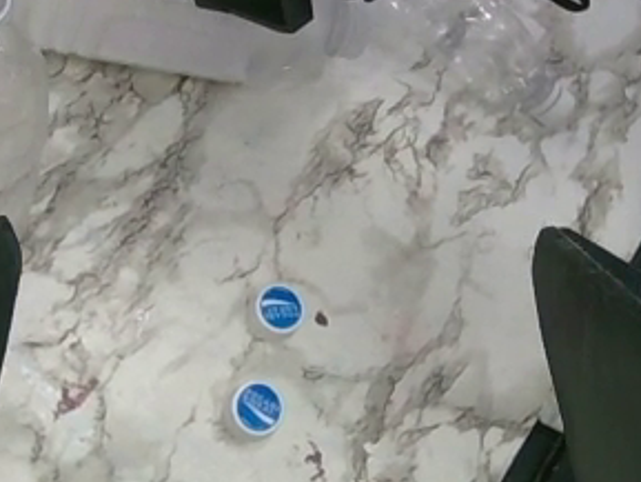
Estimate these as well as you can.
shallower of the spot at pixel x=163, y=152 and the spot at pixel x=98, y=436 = spot at pixel x=98, y=436
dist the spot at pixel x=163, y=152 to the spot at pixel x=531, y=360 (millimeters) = 267
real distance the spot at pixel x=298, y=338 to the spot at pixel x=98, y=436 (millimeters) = 124
